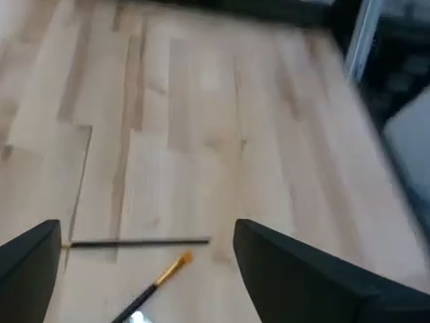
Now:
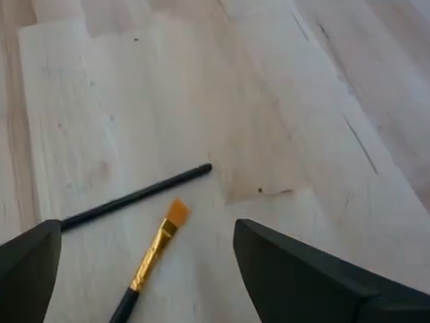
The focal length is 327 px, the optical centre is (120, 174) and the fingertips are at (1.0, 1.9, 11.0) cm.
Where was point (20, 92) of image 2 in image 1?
[124, 168]
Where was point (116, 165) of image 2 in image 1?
[162, 222]
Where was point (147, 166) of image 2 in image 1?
[178, 227]
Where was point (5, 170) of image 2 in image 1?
[107, 206]
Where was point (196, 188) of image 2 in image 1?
[198, 249]
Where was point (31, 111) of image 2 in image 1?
[127, 180]
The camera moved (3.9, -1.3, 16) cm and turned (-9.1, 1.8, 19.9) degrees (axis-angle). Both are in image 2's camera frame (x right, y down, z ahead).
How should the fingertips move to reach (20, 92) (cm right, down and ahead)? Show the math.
Same point in image 1: (124, 168)
Lens distortion: small
Without the rotation = (124, 168) rotated by (9.1, -1.8, -19.9) degrees = (103, 117)
Parallax in x = 103 - 20 = 83 px
Pixels from centre = 103 - 120 = -17 px
Depth = (focal length * move right - pixels from centre * move ahead) / parallax = (327 * 3.9 - (-17) * 16) / 83 = (1275.3 - (-272)) / 83 = 1547.3 / 83 = 18.6 cm
Right of the camera = (x - centre x) * depth / focal length = (20 - 120) * 18.6 / 327 = -5.7 cm
Down from the camera = (y - centre y) * depth / focal length = (92 - 174) * 18.6 / 327 = -4.7 cm
Offset = (right, down, depth) - fingertips = (-5.7, -4.7, 18.6) - (1.0, 1.9, 11.0) = (-6.7, -6.6, 7.6) cm
Is that point where the fingertips would close? no
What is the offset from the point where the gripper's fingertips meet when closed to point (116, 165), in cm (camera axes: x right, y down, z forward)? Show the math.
Same point in image 1: (162, 222)
Lens distortion: small
Without the rotation = (162, 222) rotated by (9.1, -1.8, -19.9) degrees = (156, 155)
Parallax in x = 156 - 116 = 40 px
Pixels from centre = 156 - 120 = 36 px
Depth = (focal length * move right - pixels from centre * move ahead) / parallax = (327 * 3.9 - 36 * 16) / 40 = (1275.3 - 576) / 40 = 699.3 / 40 = 17.5 cm
Right of the camera = (x - centre x) * depth / focal length = (116 - 120) * 17.5 / 327 = -0.2 cm
Down from the camera = (y - centre y) * depth / focal length = (165 - 174) * 17.5 / 327 = -0.5 cm
Offset = (right, down, depth) - fingertips = (-0.2, -0.5, 17.5) - (1.0, 1.9, 11.0) = (-1.2, -2.4, 6.5) cm
Is that point where the fingertips would close? no
